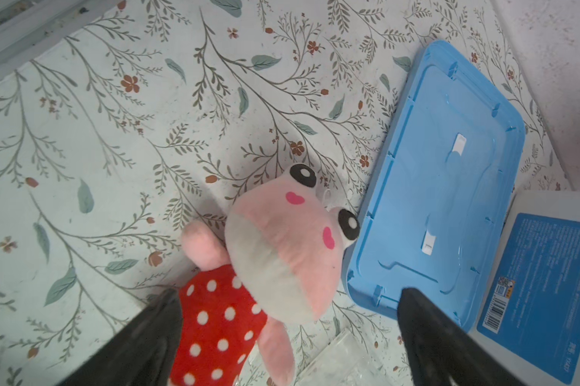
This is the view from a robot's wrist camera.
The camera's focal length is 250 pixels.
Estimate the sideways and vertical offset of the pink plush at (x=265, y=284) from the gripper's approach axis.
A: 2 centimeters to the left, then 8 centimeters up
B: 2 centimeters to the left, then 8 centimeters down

B

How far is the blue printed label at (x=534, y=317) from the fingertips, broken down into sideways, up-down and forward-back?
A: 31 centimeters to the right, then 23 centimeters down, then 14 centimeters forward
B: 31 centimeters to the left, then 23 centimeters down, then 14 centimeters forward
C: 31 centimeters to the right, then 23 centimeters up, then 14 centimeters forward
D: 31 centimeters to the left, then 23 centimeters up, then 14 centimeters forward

A

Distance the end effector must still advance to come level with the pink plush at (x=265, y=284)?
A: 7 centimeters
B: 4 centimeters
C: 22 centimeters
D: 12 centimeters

A

